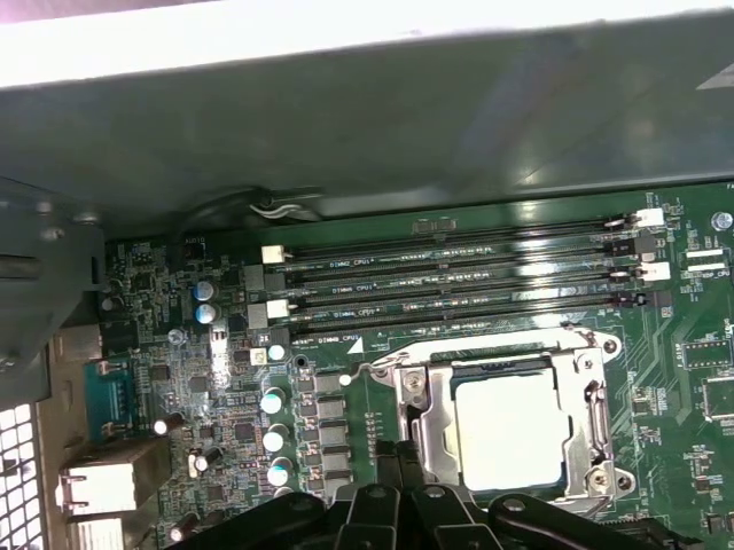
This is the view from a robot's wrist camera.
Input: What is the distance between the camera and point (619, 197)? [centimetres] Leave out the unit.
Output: 18
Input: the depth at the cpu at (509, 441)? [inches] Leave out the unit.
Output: 7
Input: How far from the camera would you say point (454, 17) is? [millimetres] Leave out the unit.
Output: 65
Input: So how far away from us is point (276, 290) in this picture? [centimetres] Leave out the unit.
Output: 17
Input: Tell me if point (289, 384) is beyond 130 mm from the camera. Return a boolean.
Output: true
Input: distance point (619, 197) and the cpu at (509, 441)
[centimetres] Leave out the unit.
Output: 11
